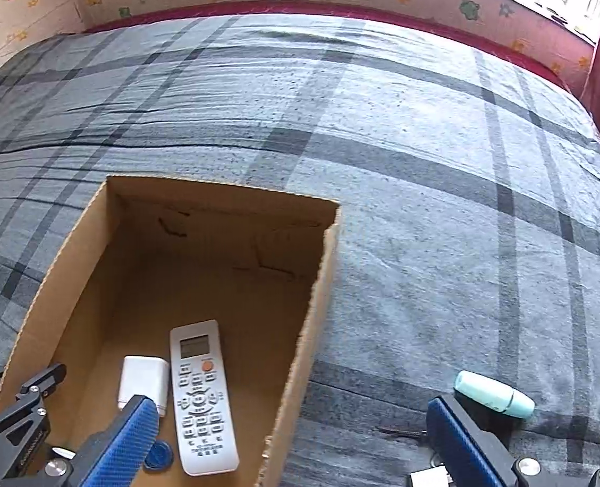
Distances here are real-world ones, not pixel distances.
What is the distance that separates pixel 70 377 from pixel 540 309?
0.499 metres

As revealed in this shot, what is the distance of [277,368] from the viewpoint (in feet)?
0.883

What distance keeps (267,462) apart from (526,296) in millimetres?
329

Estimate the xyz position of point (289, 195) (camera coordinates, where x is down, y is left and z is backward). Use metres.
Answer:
(-0.034, 0.007, -0.232)

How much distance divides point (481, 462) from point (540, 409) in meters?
0.273

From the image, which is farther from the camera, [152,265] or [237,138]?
[237,138]

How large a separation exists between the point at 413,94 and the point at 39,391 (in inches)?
25.44

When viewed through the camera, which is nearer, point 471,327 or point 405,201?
point 471,327

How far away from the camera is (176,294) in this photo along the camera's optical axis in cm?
31.1

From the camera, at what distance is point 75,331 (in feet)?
0.789

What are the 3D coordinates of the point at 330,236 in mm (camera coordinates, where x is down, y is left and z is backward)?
(-5, -19, -205)

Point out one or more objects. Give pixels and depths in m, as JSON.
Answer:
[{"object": "grey plaid bed sheet", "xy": [407, 147], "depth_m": 0.434}, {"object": "mint-green capped tube", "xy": [495, 394], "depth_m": 0.234}, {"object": "small white adapter", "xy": [428, 485], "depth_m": 0.192}]

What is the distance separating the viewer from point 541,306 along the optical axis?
298 millimetres

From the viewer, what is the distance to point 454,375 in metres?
0.263

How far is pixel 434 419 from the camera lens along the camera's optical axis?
9.6 cm

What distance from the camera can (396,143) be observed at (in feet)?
1.438

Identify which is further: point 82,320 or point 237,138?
point 237,138

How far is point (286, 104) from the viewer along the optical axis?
0.490 metres
